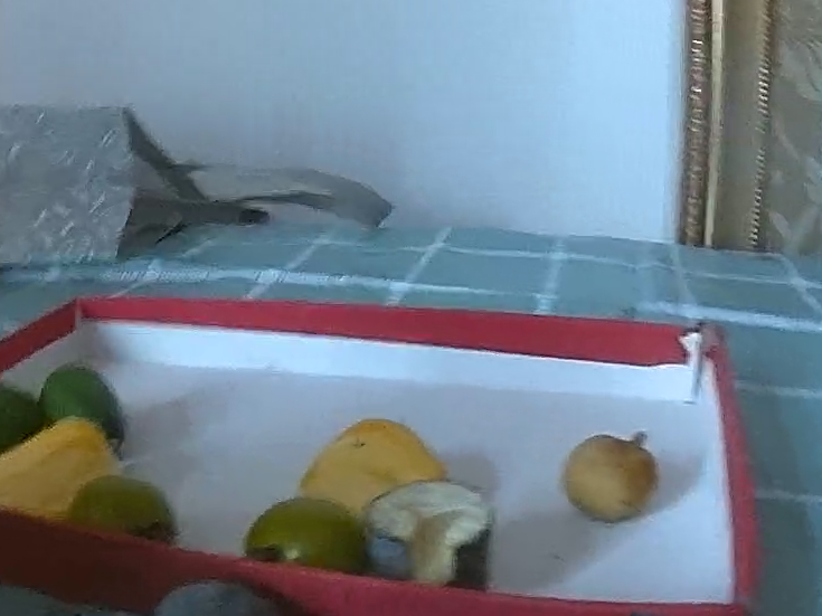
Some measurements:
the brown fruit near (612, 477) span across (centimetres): 3.2
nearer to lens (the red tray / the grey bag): red tray
